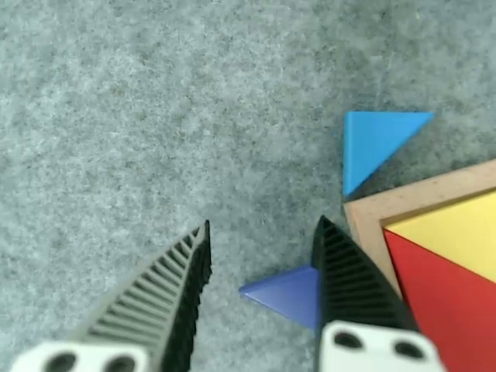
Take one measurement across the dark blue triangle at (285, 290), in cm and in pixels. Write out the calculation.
Real size ≈ 2.0 cm
Edges: (276, 310), (297, 268)
Size in the image = sqrt((297 - 276)^2 + (310 - 268)^2) = 47 px
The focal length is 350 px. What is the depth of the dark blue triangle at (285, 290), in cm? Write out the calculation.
Distance = focal length * real size / size in the image = 350 * 2.0 / 47 = 14.9 cm
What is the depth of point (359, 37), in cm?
15.7
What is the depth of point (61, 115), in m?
0.17
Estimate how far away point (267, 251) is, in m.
0.16
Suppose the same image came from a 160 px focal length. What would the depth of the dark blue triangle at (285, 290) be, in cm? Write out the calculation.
Distance = focal length * real size / size in the image = 160 * 2.0 / 47 = 6.8 cm
